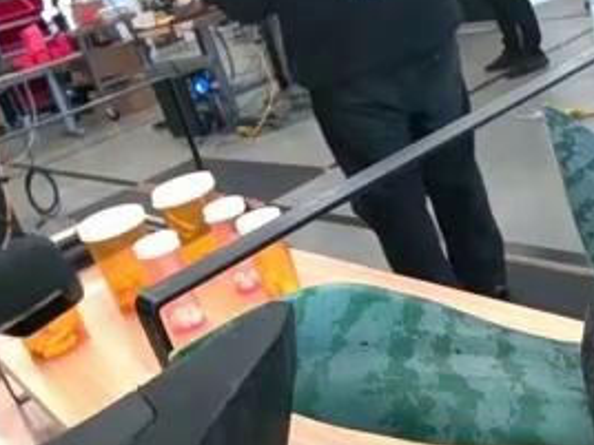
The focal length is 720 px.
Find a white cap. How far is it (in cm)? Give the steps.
Location: (114, 220)
Opposite edges: (79, 233), (142, 212)
Size in pixels = sqrt((142 - 79)^2 + (233 - 212)^2) = 66 px
True size ≈ 4.4 cm
Depth = focal length * true size / size in pixels = 720 * 4.4 / 66 = 48.0 cm
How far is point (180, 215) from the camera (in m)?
0.505
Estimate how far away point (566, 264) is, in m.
2.195
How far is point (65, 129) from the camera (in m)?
4.779
